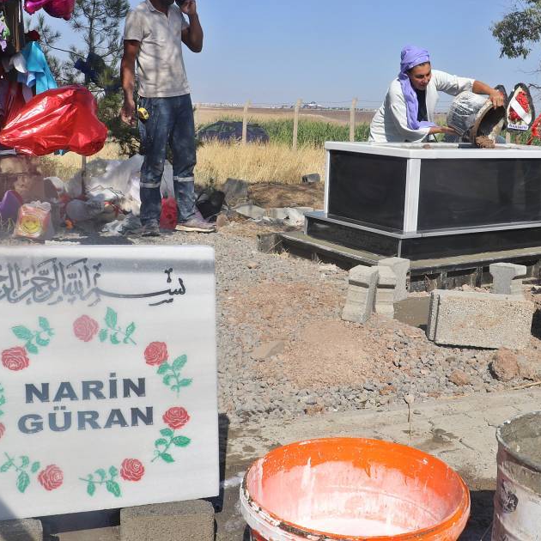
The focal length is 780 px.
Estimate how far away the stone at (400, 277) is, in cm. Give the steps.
Edge pixels: (394, 257), (394, 301)
True size ≈ 32.3 cm
Apparent size = 301 - 257 = 44 px
Distance from the camera = focal length * true size / apparent size = 780 * 32.3 / 44 = 572.6 cm
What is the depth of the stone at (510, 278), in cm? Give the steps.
Edge pixels: (489, 272), (527, 272)
True size ≈ 27.2 cm
Apparent size = 527 - 489 = 38 px
Distance from the camera = focal length * true size / apparent size = 780 * 27.2 / 38 = 558.3 cm
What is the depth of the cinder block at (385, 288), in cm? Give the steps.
Edge pixels: (386, 266), (384, 316)
True size ≈ 34.2 cm
Apparent size = sqrt((386 - 384)^2 + (316 - 266)^2) = 50 px
Distance from the camera = focal length * true size / apparent size = 780 * 34.2 / 50 = 533.5 cm
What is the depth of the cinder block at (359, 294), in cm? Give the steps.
Edge pixels: (366, 266), (355, 323)
True size ≈ 37.8 cm
Apparent size = sqrt((366 - 355)^2 + (323 - 266)^2) = 58 px
Distance from the camera = focal length * true size / apparent size = 780 * 37.8 / 58 = 508.3 cm
